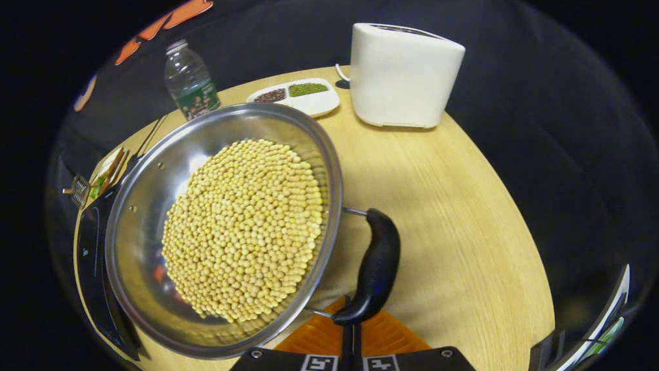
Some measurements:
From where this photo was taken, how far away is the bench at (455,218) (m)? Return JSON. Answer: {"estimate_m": 0.183}
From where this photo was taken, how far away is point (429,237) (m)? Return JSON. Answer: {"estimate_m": 0.174}
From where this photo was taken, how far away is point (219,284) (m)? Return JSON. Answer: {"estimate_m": 0.146}
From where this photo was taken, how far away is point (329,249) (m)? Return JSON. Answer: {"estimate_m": 0.105}
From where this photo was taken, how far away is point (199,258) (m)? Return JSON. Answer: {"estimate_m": 0.164}
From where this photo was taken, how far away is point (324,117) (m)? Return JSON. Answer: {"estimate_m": 0.308}
